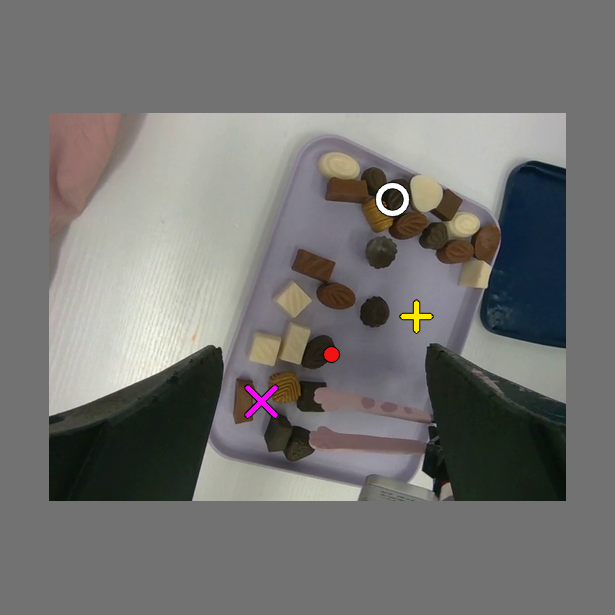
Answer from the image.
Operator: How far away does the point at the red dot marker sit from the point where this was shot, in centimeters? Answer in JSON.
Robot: {"value_cm": 32.3}
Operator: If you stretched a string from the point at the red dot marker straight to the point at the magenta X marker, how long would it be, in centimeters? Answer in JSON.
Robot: {"value_cm": 7.9}
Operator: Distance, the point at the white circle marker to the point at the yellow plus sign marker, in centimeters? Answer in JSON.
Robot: {"value_cm": 11.7}
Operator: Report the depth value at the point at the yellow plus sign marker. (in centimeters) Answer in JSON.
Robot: {"value_cm": 34.8}
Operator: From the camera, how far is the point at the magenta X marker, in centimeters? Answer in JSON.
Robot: {"value_cm": 32.8}
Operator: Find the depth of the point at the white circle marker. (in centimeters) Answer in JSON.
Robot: {"value_cm": 31.7}
